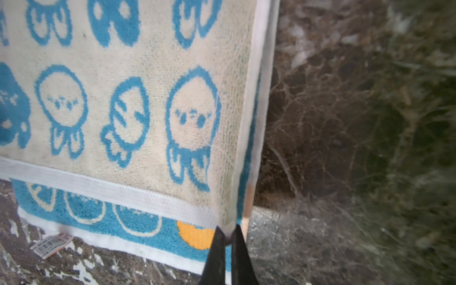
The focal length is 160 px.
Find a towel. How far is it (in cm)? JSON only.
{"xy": [135, 83], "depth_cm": 10.5}
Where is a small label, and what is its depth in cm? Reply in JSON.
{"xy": [53, 244], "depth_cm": 15.9}
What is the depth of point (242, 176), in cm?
10.4
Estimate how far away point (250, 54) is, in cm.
8.7
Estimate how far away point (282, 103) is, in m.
0.094
